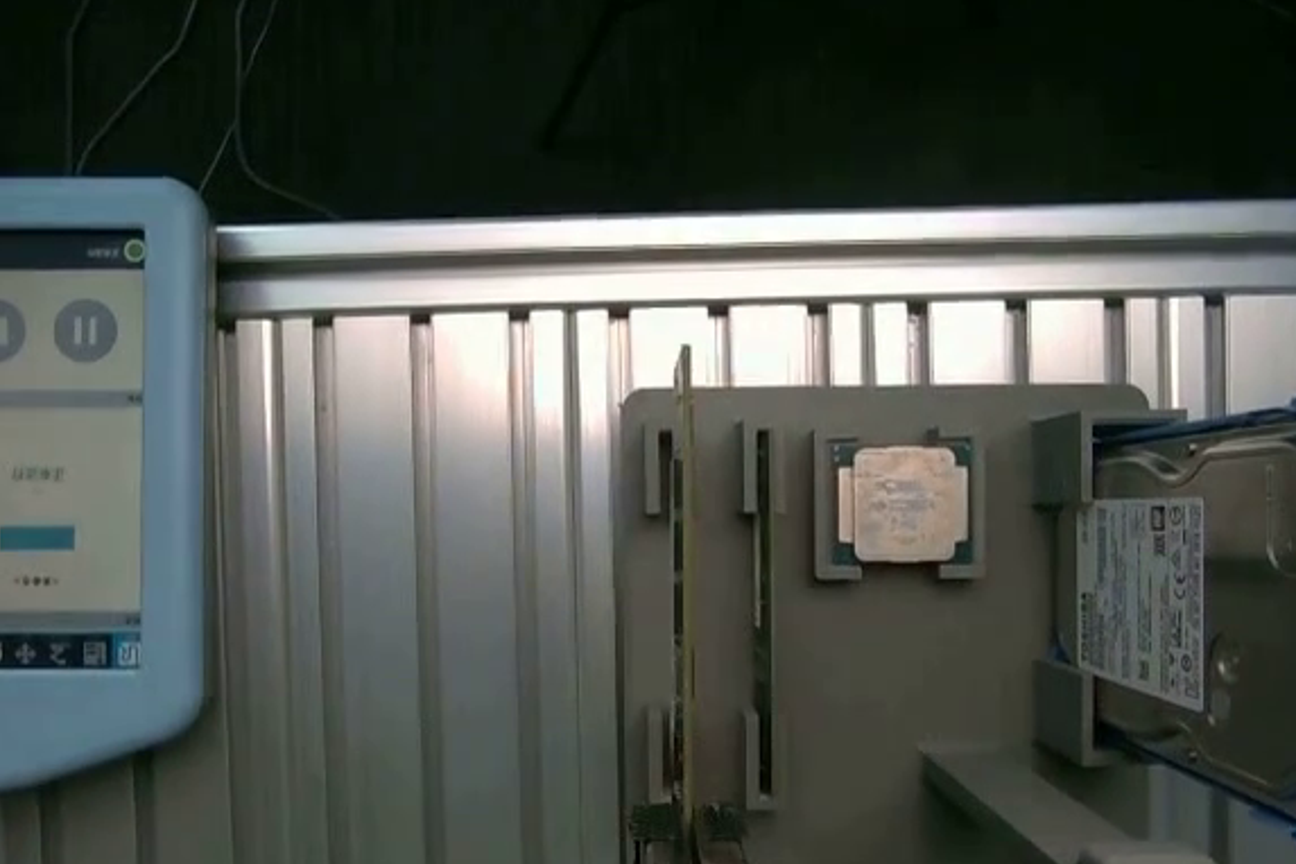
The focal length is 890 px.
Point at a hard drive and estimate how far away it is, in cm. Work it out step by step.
Position in the image: (1208, 555)
Edge pixels: (1207, 433), (1207, 779)
Apparent size = 779 - 433 = 346 px
True size: about 10.1 cm
Depth = focal length * true size / apparent size = 890 * 10.1 / 346 = 26.0 cm
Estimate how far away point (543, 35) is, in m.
1.174
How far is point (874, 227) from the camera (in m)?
0.355
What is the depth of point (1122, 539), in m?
0.293
